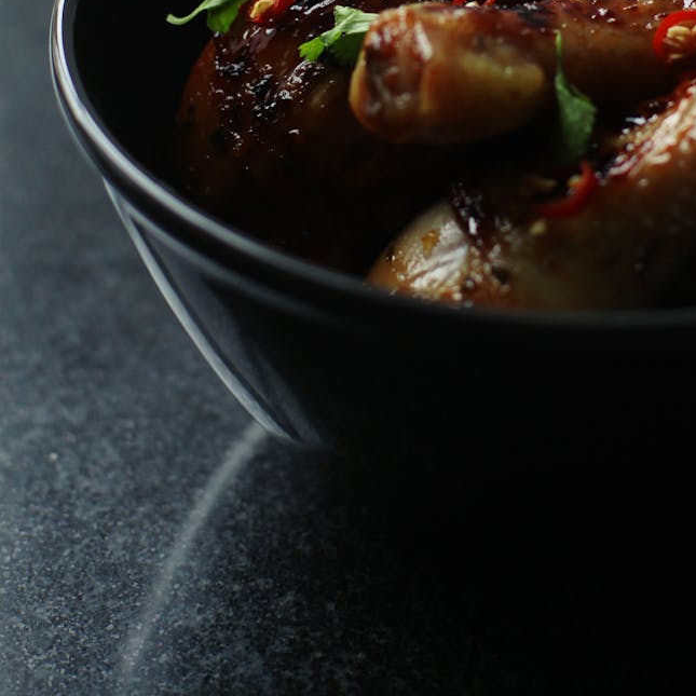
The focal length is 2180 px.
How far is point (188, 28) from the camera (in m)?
0.481
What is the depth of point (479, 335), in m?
0.348
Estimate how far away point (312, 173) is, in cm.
42.8
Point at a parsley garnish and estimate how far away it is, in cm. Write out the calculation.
Location: (571, 113)
Opposite edges: (558, 30), (577, 160)
Span in the image = sqrt((577 - 558)^2 + (160 - 30)^2) = 131 px
True span ≈ 2.4 cm
Depth = focal length * true span / span in the image = 2180 * 2.4 / 131 = 39.9 cm
